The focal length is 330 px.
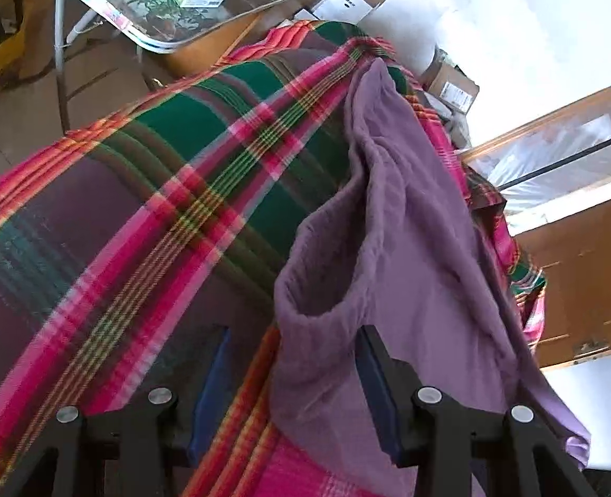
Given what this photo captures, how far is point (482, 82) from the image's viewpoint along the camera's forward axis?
43.69 inches

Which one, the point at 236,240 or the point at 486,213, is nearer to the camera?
the point at 236,240

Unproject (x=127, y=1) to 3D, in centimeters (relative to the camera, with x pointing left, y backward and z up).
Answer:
(21.7, -26.8, 30.6)

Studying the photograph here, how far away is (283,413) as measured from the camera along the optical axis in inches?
5.07

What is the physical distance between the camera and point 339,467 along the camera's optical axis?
5.54 inches

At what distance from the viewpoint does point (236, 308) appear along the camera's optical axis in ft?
0.444

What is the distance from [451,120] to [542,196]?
1036 millimetres

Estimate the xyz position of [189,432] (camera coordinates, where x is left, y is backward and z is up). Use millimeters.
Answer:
(28, -66, -45)

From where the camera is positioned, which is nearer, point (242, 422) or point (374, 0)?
point (242, 422)

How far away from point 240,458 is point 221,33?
1046 millimetres

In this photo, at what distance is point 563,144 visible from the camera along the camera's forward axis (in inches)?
52.00

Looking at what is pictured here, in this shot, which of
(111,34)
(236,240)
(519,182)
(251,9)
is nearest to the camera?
(236,240)

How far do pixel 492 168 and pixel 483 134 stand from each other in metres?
0.445

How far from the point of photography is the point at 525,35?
873mm

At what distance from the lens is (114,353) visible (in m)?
0.094

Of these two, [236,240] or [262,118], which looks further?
[262,118]

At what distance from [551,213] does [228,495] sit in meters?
2.258

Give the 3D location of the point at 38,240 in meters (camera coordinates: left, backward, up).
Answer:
(0.091, -0.083, 0.003)

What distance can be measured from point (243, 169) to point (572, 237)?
6.748 feet

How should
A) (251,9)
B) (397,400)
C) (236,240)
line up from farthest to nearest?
(251,9), (236,240), (397,400)

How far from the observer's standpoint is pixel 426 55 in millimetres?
1128

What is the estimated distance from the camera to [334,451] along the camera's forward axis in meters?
0.140

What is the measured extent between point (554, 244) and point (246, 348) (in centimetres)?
205.9
